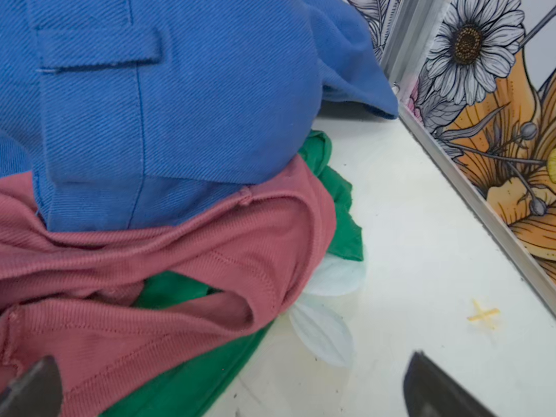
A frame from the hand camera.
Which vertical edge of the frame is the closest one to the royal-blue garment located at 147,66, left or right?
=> Left.
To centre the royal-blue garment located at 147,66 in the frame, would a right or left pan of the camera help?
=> Left.
